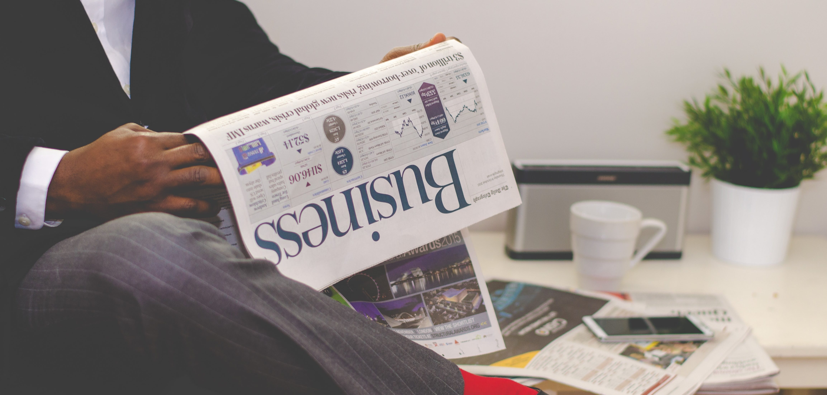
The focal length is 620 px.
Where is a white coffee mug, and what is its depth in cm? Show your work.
Position in the image: (608, 241)
Edge pixels: (582, 287), (628, 205)
Size in the image = √((628 − 582)² + (287 − 205)²) = 94 px
True size ≈ 12.0 cm
Distance = focal length × true size / size in the image = 620 × 12.0 / 94 = 79.1 cm
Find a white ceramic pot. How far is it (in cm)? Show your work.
Position in the image: (752, 223)
Edge pixels: (712, 220), (791, 225)
Size in the image = √((791 − 712)² + (225 − 220)²) = 79 px
True size ≈ 11.2 cm
Distance = focal length × true size / size in the image = 620 × 11.2 / 79 = 87.9 cm
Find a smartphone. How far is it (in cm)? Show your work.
Position in the image: (648, 329)
Edge pixels: (586, 325), (714, 332)
Size in the image = √((714 − 586)² + (332 − 325)²) = 128 px
True size ≈ 14.2 cm
Distance = focal length × true size / size in the image = 620 × 14.2 / 128 = 68.8 cm
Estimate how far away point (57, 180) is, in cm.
51.8
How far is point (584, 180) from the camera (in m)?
0.881
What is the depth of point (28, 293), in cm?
48.1
